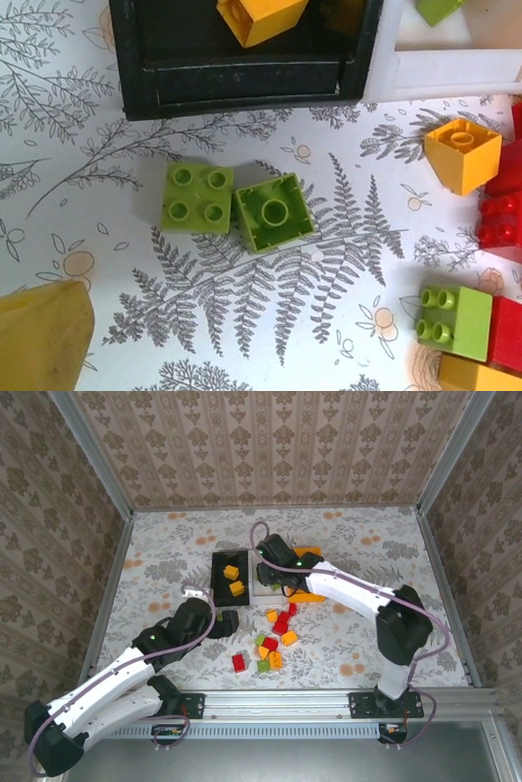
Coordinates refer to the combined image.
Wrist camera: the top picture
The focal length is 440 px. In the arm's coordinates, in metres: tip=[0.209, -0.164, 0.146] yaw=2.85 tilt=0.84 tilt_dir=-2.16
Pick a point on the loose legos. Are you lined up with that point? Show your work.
Loose legos: pixel (274, 213)
Spot straight below the gripper: (223, 297)
Offset right in the picture: about 0.020 m
Offset up in the picture: about 0.040 m
Picture right, in the arm's axes = (cos(yaw), sin(yaw)) = (cos(2.85), sin(2.85)) = (-0.958, 0.287)
Picture up, in the arm's axes = (-sin(yaw), cos(yaw)) = (-0.287, -0.958)
Move = offset right * picture right + offset up * picture up = 0.020 * (-0.958, 0.287) + 0.040 * (-0.287, -0.958) = (-0.031, -0.033) m
Target = tip + move = (0.209, -0.164) + (-0.031, -0.033) = (0.178, -0.197) m
Length of the move = sqrt((-0.031)^2 + (-0.033)^2) = 0.045 m
Lined up (within 0.02 m)? 0.045 >= 0.02, so no
